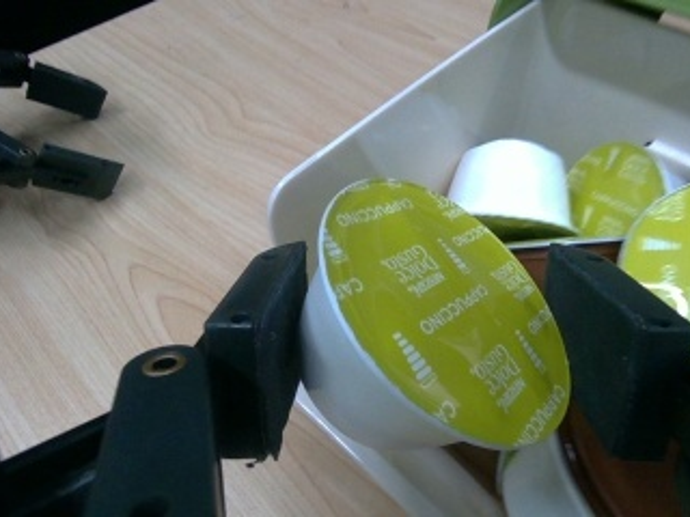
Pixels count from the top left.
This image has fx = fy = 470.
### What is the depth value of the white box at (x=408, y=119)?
about 14.1 centimeters

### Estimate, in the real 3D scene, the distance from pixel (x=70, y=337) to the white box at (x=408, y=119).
about 19.0 centimeters

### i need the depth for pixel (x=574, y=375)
about 8.4 centimeters

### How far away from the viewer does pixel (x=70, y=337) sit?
about 23.0 centimeters

